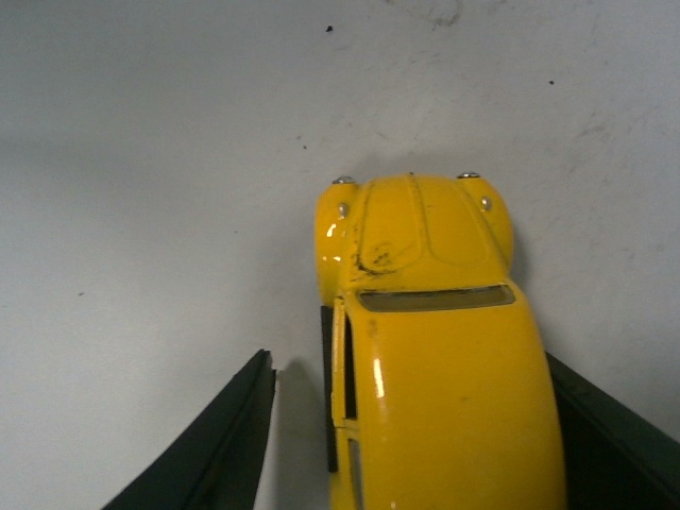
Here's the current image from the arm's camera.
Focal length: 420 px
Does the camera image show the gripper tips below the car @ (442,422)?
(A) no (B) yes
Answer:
A
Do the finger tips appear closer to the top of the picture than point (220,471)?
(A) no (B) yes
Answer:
B
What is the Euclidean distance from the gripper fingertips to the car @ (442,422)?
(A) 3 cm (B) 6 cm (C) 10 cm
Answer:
A
